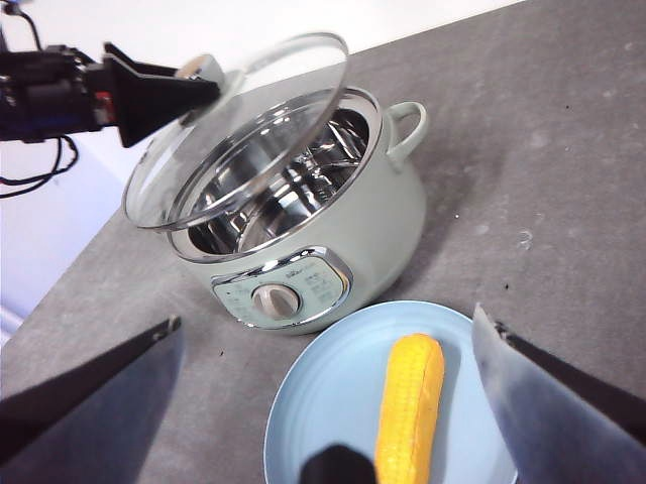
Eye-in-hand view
**Question:** How far away along the pointing direction is the corn from the gripper fingertips? Roughly is fine.
**Answer:** ~136 mm.

**Question:** Where is the corn vertically relative to where my hand is pointing, in the wrist camera image? Roughly is fine.
**Answer:** Down: 146 mm.

**Question:** Tell me the gap between the fingertips and the steamer. Roughly is fine.
**Answer:** ~248 mm.

**Question:** Figure out whether the corn lies left or right of the hand.
**Answer:** Right.

